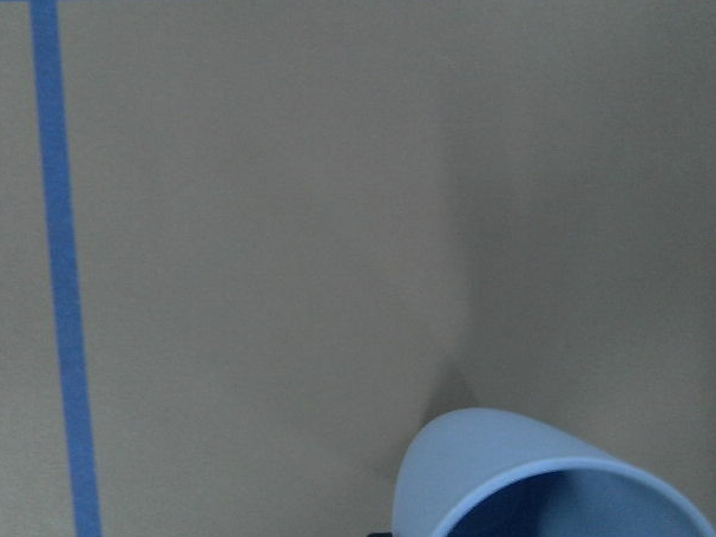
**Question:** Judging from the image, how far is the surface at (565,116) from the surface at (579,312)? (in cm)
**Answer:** 8.6

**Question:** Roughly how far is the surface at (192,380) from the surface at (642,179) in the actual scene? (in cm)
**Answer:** 21.3

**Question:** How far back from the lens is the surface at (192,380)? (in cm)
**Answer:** 22.6

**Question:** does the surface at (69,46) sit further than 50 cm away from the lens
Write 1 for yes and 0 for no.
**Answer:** 0

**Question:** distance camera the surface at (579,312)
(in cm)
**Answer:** 24.4

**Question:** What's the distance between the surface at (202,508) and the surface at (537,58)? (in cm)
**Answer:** 23.7

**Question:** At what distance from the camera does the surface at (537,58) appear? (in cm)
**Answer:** 23.5

